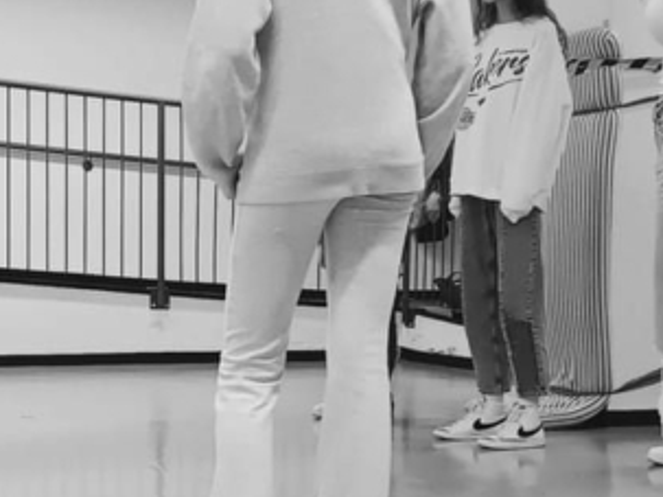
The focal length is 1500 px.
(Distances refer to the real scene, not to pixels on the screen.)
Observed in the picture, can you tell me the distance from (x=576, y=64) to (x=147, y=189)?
15.5 ft

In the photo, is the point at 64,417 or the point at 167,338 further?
the point at 167,338

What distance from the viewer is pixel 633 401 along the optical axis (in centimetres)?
527

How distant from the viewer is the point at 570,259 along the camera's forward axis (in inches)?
212

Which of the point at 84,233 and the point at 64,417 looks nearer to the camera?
the point at 64,417

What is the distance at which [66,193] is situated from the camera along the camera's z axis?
30.4 ft

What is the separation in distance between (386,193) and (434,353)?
5.86 m

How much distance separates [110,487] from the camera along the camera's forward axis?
3.85 meters

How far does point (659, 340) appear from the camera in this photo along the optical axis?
288cm

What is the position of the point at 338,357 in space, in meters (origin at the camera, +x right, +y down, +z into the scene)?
(0.01, 0.17, 2.39)

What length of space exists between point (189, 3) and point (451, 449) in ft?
19.1

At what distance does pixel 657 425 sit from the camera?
17.2ft

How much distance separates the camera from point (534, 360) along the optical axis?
4658 mm

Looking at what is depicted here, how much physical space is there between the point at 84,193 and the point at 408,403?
144 inches

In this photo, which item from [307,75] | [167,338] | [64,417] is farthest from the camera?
[167,338]

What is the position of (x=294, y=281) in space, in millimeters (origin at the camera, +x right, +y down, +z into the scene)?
(-59, 52, 2374)

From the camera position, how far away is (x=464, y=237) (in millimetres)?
4657

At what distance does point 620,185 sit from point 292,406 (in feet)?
4.98

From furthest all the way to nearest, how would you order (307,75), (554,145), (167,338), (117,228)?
(117,228)
(167,338)
(554,145)
(307,75)

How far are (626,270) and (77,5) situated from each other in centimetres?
523

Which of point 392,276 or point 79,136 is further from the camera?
point 79,136

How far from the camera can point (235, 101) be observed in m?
2.27

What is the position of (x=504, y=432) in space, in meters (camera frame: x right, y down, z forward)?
(0.53, 0.56, 4.65)
